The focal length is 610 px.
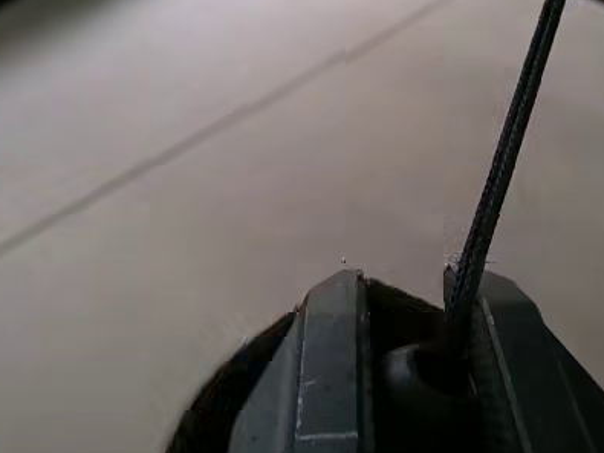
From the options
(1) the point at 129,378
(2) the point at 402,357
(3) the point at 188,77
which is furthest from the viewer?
(3) the point at 188,77

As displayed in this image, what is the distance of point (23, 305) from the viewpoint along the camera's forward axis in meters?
0.20

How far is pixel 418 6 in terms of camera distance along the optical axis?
443mm

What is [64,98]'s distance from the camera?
0.29 metres

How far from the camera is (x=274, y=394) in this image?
69mm

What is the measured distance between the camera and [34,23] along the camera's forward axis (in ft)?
1.13

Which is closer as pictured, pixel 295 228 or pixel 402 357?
pixel 402 357

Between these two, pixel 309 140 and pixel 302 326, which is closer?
pixel 302 326

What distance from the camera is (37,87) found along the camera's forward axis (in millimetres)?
297

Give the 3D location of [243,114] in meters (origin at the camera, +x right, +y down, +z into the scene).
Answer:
(-0.029, -0.056, 0.305)

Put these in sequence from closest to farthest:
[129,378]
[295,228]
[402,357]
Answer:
[402,357] < [129,378] < [295,228]

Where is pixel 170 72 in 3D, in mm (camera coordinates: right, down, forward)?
(-69, -81, 327)

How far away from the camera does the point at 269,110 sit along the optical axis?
1.020 ft

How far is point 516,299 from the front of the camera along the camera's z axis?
80 mm

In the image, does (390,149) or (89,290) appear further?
(390,149)

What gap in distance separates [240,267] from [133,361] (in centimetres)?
5.5

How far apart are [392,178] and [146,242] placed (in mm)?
115

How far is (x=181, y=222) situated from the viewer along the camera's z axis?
24.0cm

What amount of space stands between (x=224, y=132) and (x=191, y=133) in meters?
0.01

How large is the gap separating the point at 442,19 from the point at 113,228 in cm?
30.4

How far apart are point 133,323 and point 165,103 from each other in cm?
14.0

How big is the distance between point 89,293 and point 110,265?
0.048 ft

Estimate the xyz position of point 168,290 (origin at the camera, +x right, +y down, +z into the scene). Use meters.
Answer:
(-0.046, 0.022, 0.212)
